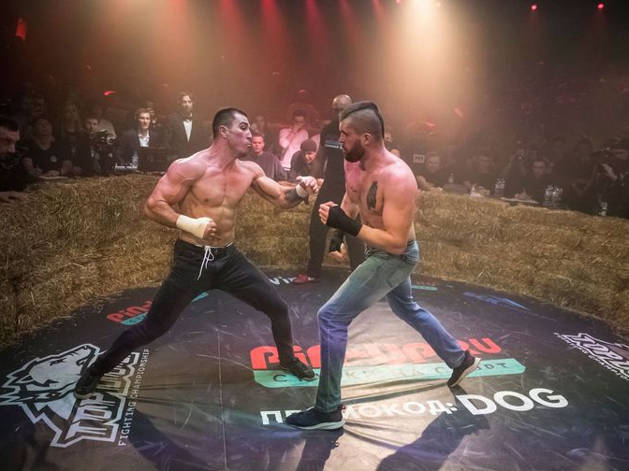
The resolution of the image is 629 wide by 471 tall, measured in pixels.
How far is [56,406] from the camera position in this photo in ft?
8.73

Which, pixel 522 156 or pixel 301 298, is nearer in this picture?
pixel 301 298

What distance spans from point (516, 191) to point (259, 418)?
246 inches

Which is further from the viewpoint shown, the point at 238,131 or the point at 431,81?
the point at 431,81

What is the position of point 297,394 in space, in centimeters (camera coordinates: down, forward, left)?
(107, 295, 12)

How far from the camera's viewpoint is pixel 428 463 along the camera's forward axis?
2.34m

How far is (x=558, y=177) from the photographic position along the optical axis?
23.9 ft

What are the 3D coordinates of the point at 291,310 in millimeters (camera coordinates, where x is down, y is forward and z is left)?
(758, 4438, 230)

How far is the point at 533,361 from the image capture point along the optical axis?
3637 millimetres

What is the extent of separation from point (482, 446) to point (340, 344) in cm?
99

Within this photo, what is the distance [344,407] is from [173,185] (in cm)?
177

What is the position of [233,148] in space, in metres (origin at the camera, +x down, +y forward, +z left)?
(-0.58, 2.91, 0.53)

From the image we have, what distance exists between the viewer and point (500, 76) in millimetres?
11630

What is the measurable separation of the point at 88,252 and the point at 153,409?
237 cm

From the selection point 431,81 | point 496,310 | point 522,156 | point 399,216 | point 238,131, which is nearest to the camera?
point 399,216

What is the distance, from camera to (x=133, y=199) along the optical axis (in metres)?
4.88

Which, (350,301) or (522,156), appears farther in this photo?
(522,156)

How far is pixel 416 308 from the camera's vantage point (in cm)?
295

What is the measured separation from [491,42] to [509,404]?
1092 cm

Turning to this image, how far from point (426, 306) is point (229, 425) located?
2.80 meters

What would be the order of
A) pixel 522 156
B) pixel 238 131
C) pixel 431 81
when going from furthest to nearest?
pixel 431 81 → pixel 522 156 → pixel 238 131

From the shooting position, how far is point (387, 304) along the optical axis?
469 cm

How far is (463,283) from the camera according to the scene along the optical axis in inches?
222
